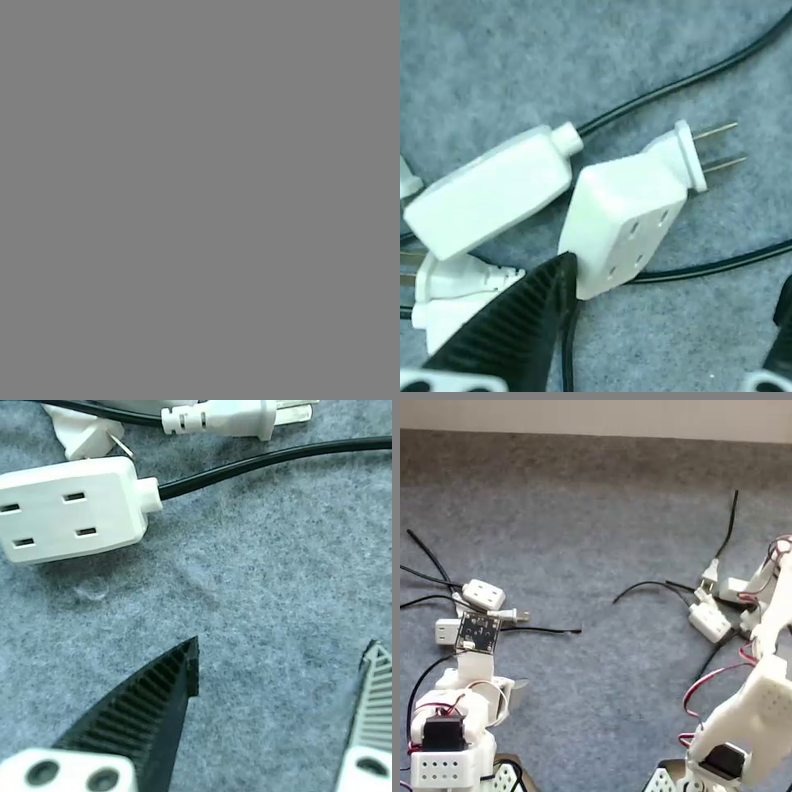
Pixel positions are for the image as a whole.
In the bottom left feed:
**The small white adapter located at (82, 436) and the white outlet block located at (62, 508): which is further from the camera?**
small white adapter

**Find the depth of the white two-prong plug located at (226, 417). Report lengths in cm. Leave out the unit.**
16.8

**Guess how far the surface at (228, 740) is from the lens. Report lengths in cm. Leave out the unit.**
18.0

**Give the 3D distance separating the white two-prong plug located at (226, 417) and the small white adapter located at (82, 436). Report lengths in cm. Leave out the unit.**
7.2

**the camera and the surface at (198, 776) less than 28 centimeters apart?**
Yep.

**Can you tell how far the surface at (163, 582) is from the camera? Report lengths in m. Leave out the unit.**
0.190

